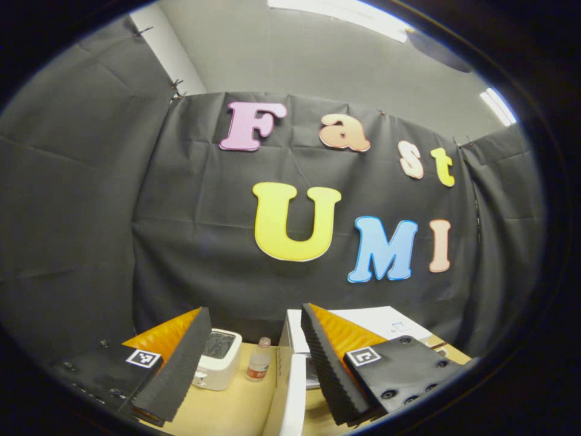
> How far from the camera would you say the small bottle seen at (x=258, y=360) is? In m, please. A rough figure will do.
0.40 m
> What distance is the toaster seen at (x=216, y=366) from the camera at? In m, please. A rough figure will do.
0.32 m
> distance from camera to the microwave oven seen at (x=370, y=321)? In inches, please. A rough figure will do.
21 in
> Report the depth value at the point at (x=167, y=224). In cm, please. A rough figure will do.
65 cm
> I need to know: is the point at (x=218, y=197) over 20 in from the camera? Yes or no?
yes
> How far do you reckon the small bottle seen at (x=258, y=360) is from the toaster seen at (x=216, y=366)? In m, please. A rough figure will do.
0.13 m
